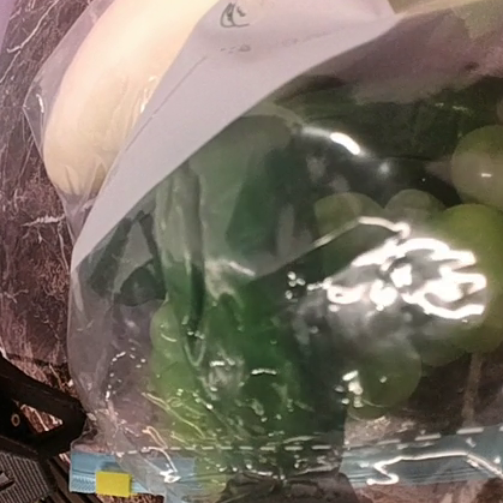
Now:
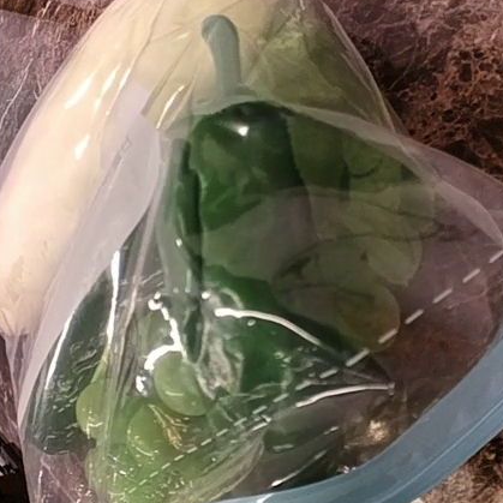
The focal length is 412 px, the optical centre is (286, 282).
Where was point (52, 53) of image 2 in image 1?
out of view
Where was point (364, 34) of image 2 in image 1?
out of view
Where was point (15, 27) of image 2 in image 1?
out of view
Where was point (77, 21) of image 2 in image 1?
out of view
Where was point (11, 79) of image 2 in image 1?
out of view
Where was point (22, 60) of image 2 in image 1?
out of view
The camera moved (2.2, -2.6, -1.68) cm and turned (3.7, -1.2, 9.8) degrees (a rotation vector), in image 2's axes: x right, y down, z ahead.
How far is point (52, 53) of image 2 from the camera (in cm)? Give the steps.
In image 1: out of view, so can't triangulate
Depth by eye ≈ 26.2 cm
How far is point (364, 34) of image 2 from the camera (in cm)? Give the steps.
In image 1: out of view, so can't triangulate
Depth by eye ≈ 11.3 cm
